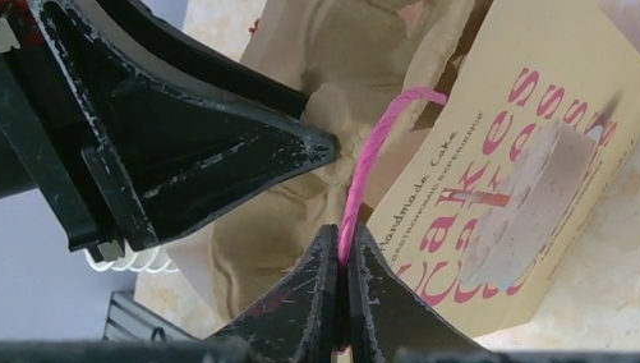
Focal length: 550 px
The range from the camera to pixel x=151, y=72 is 17.6 cm.
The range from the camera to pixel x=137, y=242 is 20.5 cm.
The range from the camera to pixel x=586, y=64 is 26.4 cm.
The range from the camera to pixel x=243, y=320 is 8.6 cm.
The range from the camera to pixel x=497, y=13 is 19.5 cm.
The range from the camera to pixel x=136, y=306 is 86.9 cm.
